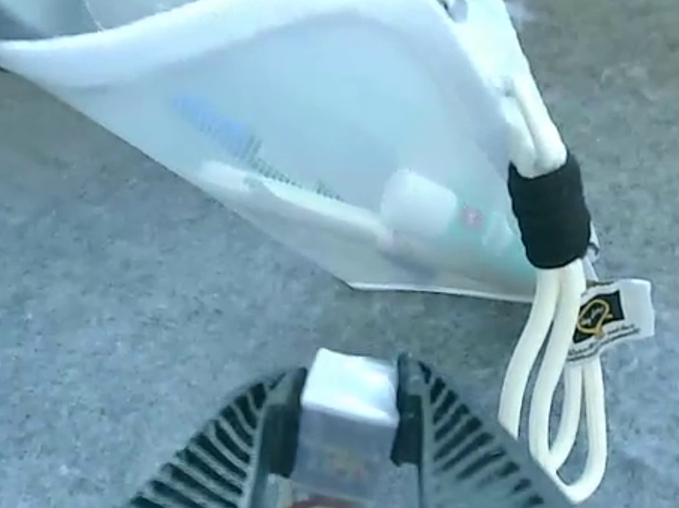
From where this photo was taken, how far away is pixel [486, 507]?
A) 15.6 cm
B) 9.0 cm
B
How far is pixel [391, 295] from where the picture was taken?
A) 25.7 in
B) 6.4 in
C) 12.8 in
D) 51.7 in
C
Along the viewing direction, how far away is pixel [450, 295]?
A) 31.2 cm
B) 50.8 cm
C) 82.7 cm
A
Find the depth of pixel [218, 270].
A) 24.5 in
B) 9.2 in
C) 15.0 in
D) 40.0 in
C
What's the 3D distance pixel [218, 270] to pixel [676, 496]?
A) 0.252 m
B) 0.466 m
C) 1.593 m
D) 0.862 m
A
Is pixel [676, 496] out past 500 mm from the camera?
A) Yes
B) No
B
